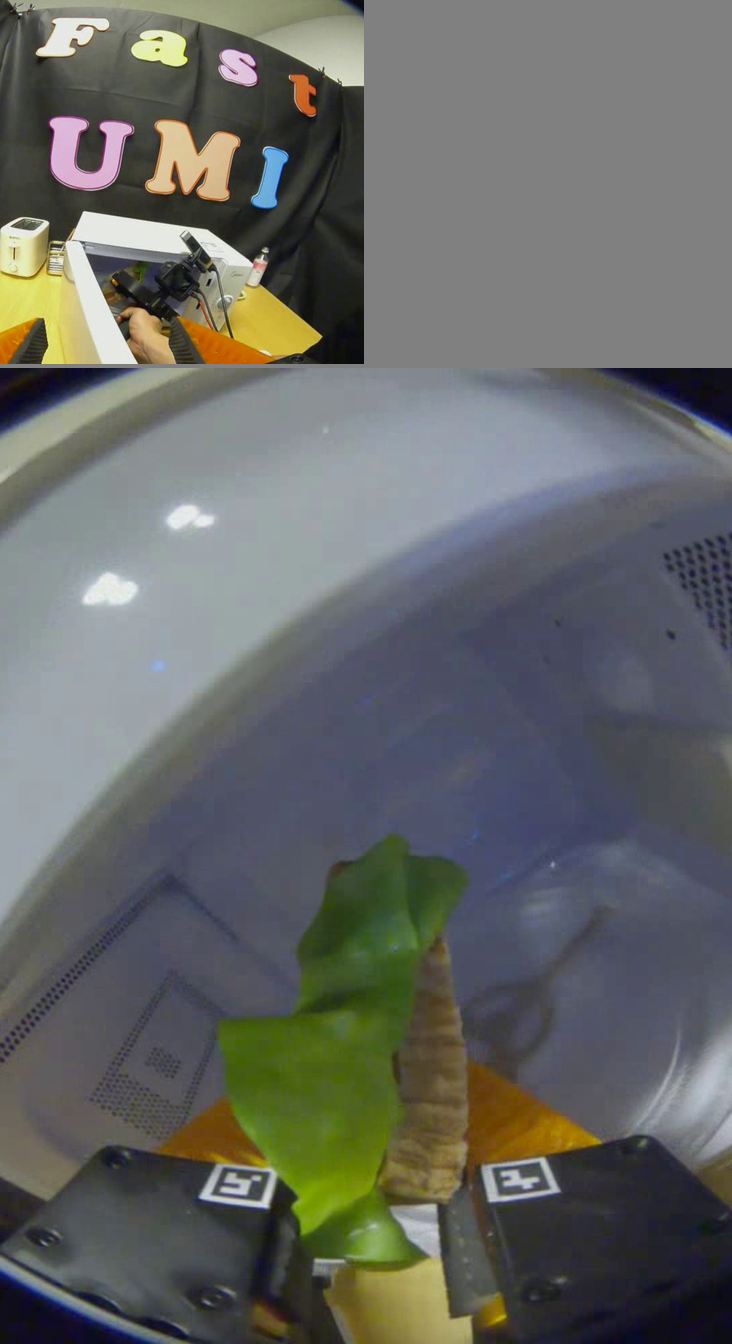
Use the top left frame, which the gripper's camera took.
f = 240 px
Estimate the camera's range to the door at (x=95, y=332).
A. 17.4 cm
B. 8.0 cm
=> A
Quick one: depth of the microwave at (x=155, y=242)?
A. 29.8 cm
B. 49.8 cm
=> B
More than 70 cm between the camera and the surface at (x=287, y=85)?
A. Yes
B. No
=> A
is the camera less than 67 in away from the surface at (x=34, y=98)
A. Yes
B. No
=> A
